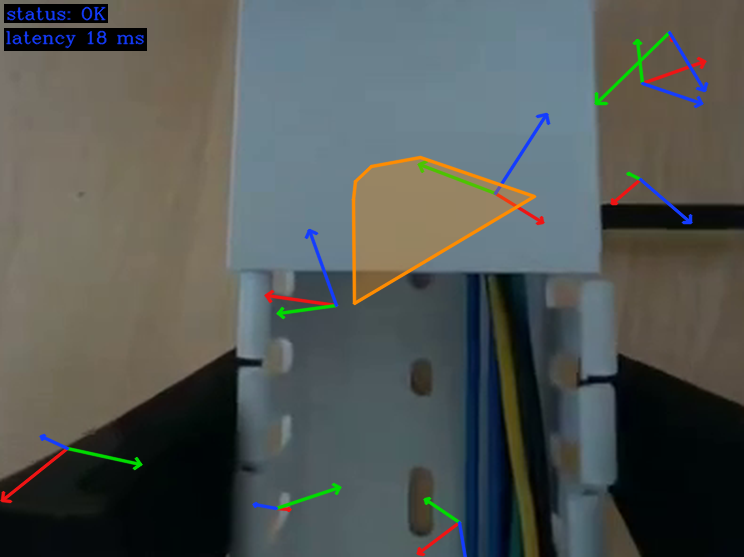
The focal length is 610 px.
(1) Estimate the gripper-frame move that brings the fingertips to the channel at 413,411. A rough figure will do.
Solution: left by 0 centimeters; down by 1 centimeter; forward by 0 centimeters
